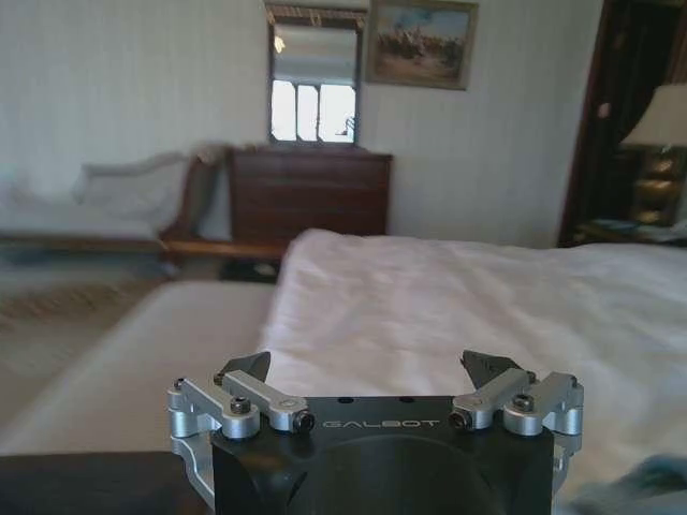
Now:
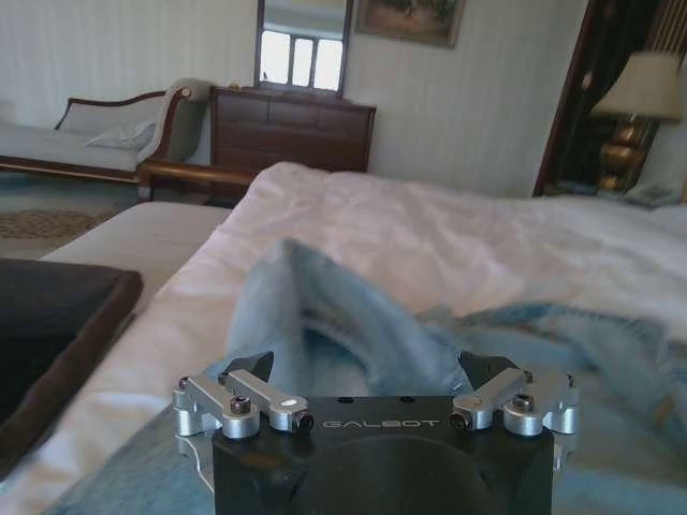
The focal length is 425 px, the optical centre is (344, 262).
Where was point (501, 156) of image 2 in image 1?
[522, 192]
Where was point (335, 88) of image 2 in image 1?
[350, 139]
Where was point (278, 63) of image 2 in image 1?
[289, 115]
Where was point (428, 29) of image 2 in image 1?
[438, 73]
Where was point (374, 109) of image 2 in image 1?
[390, 158]
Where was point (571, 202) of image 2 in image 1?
[629, 252]
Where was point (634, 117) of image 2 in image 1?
[669, 148]
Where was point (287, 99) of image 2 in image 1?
[302, 154]
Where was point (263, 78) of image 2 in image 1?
[275, 132]
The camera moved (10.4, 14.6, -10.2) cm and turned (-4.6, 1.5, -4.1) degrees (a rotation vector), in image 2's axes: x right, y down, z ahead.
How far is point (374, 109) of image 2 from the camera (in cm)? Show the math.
Match in image 1: (390, 158)
Lens distortion: small
With the camera's turn undone = (390, 158) rotated by (4.6, -1.5, 4.1) degrees = (388, 125)
Shift in y = 125 - 109 = 16 px
Pixels from centre = 125 - 262 = -137 px
Depth = (focal length × move down - pixels from centre × move ahead) / shift = (425 × 14.6 - (-137) × (-10.2)) / 16 = (6205 - 1397.4) / 16 = 4807.6 / 16 = 300.5 cm
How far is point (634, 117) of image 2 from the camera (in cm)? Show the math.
Match in image 1: (669, 148)
Lens distortion: small
With the camera's turn undone = (669, 148) rotated by (4.6, -1.5, 4.1) degrees = (667, 137)
Shift in x = 667 - 634 = 33 px
Pixels from centre = 667 - 344 = 323 px
Depth = (focal length × move right - pixels from centre × move ahead) / shift = (425 × 10.4 - 323 × (-10.2)) / 33 = (4420 - (-3294.6)) / 33 = 7714.6 / 33 = 233.8 cm
